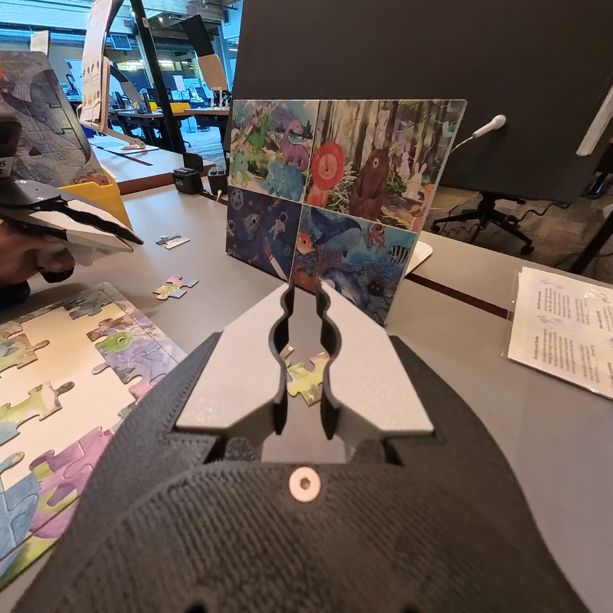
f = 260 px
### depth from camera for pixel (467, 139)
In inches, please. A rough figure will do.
Depth: 9 in.

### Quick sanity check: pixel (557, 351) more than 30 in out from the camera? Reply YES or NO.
NO

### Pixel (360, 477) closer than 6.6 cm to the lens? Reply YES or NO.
YES

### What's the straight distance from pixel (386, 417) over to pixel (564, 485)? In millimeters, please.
Close to 224 mm.

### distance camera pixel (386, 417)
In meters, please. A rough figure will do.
Depth: 0.07 m.

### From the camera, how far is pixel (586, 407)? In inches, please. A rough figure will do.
Its depth is about 9 in.

